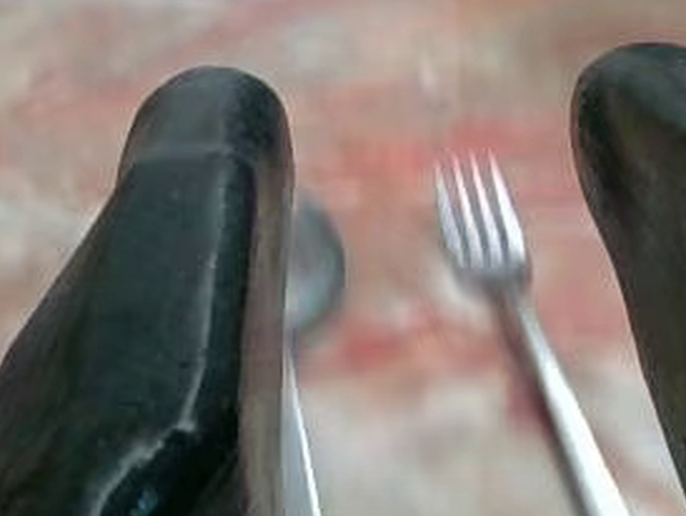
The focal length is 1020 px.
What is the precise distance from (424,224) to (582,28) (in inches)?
8.46

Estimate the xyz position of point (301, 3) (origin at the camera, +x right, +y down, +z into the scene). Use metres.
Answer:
(-0.025, -0.145, 0.566)

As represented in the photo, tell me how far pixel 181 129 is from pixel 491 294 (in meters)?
0.214

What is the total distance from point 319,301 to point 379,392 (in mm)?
32

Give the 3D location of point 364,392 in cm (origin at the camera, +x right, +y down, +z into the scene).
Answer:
(0.5, 3.2, 25.5)

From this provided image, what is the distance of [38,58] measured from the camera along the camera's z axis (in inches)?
20.16

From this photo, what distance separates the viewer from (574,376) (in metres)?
0.254

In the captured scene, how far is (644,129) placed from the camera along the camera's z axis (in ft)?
0.280

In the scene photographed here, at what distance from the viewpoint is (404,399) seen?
0.252m

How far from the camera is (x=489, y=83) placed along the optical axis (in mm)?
433

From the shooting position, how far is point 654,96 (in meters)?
0.086

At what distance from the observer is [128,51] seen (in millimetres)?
510

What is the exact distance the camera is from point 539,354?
0.263 meters

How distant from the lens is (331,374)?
0.261 m

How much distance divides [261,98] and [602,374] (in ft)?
0.596

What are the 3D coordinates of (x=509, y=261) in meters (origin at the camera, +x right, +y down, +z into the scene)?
(0.048, 0.001, 0.302)

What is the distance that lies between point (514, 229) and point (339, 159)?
0.084 metres
